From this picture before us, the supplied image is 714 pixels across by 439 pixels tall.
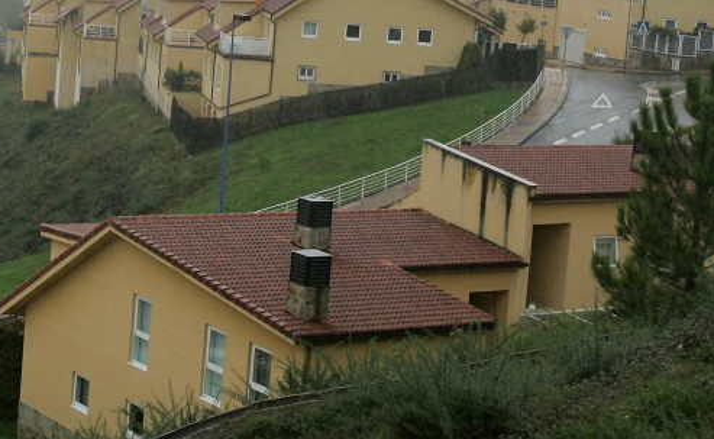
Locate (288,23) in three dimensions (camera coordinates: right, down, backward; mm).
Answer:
(-2357, -6793, -47079)

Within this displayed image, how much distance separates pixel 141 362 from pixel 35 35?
54.4 metres

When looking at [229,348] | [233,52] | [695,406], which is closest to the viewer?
[695,406]

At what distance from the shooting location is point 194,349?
18107mm

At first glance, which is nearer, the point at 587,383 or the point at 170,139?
the point at 587,383

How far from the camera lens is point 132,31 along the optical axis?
64.1 metres

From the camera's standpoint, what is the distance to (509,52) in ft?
154

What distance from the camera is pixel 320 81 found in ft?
157

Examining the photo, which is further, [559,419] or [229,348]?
[229,348]

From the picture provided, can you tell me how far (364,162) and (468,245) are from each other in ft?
55.3

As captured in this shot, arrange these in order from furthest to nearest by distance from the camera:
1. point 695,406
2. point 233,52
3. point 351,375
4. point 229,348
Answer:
point 233,52 → point 229,348 → point 351,375 → point 695,406

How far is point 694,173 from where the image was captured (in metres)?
16.1

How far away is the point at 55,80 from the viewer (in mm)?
69391

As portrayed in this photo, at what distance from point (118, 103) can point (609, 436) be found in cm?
5129

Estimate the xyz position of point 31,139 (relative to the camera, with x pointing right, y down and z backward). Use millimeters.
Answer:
(-14856, -3616, -61171)

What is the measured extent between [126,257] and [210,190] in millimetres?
21281

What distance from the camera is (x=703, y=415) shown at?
10809 mm

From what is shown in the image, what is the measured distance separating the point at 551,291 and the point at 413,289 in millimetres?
6295

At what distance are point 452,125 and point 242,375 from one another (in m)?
25.4

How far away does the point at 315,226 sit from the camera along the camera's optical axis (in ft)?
62.3

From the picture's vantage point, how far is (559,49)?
191 feet

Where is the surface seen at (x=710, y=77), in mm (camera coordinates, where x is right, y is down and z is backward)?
(4098, -1659, -16182)
